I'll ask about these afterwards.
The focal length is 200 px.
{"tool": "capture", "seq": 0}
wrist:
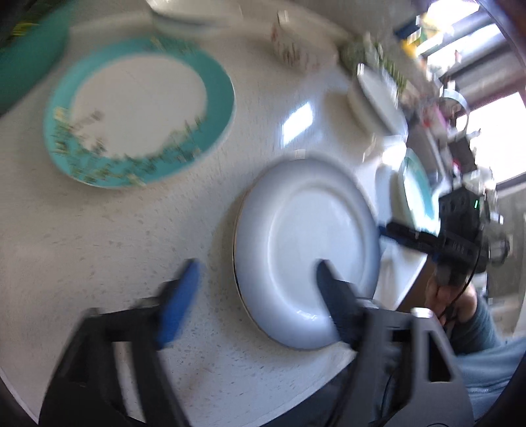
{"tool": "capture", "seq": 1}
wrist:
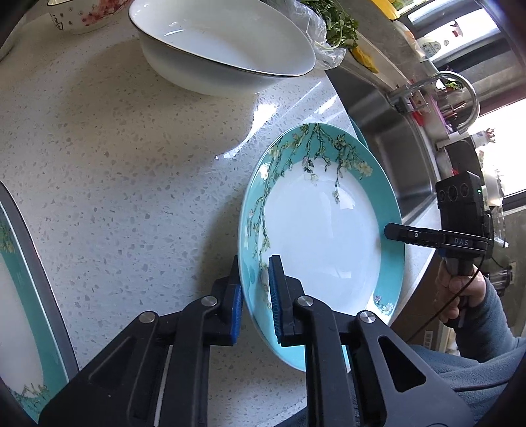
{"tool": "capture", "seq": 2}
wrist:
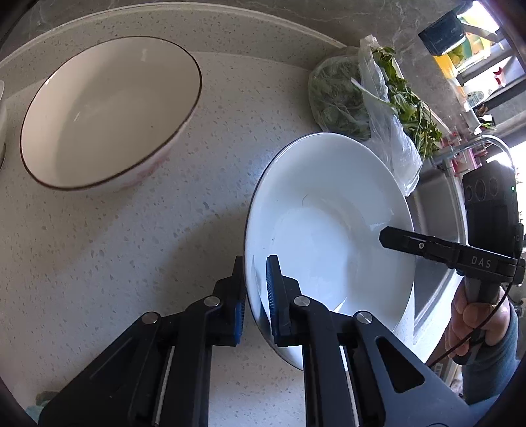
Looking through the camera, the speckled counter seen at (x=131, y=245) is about 120 mm away.
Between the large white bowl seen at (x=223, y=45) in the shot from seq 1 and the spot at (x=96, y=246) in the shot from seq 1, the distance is 261 mm.
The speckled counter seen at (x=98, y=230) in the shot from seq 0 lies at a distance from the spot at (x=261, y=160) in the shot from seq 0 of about 197 mm.
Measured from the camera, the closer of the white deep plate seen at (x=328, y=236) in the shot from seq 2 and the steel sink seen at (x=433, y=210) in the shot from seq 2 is the white deep plate.
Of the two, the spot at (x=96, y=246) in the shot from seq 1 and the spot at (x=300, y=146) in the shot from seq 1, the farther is the spot at (x=300, y=146) in the shot from seq 1.
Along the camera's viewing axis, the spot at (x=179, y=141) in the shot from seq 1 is 149 mm out.
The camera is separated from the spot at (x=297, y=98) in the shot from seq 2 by 228 mm.
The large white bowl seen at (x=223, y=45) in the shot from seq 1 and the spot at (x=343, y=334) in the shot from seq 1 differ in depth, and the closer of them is the spot at (x=343, y=334) in the shot from seq 1.
